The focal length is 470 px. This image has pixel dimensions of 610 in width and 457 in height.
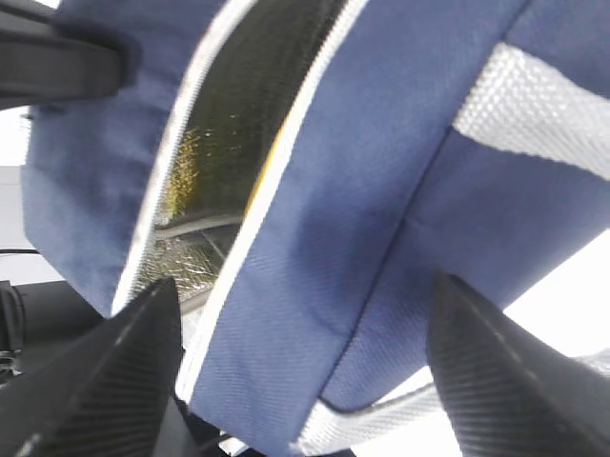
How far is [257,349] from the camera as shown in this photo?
0.145 metres

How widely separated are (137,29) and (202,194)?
0.122 m

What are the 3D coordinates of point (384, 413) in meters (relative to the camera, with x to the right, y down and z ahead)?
(0.023, 0.061, 0.141)

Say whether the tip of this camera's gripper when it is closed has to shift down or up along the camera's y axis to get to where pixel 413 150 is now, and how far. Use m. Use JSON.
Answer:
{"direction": "up", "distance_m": 0.040}

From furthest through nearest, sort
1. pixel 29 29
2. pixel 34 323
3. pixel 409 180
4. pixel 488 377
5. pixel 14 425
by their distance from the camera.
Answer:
pixel 34 323, pixel 29 29, pixel 409 180, pixel 488 377, pixel 14 425

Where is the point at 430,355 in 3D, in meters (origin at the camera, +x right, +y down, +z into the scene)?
(0.031, 0.036, 0.118)

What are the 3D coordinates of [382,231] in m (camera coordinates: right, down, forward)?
(0.020, 0.006, 0.123)

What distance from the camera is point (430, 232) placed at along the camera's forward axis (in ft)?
0.396

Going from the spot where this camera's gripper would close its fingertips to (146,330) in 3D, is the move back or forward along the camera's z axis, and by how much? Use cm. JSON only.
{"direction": "back", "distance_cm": 2.5}

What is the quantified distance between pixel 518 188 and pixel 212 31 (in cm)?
12.4

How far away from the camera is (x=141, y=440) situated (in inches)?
3.75

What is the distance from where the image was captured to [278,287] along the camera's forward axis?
0.448 ft

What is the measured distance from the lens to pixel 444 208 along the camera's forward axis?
0.118 metres

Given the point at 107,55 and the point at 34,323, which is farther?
the point at 34,323

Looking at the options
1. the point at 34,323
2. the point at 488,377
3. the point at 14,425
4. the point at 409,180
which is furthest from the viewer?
the point at 34,323

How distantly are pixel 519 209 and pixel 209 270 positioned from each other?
19.3cm

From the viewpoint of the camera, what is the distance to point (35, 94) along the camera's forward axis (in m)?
0.174

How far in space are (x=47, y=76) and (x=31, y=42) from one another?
0.013 m

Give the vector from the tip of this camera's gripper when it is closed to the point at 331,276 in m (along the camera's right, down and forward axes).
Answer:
(0.008, -0.007, 0.009)

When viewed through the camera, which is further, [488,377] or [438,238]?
[438,238]

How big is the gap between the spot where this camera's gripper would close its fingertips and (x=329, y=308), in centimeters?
1.4

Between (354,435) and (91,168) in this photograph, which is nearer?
(354,435)

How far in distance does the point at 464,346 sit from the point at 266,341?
6.6 cm

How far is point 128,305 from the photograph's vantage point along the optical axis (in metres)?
0.102

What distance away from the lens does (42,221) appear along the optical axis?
0.214 metres

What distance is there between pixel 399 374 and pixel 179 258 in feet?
0.553

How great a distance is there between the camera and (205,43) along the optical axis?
179mm
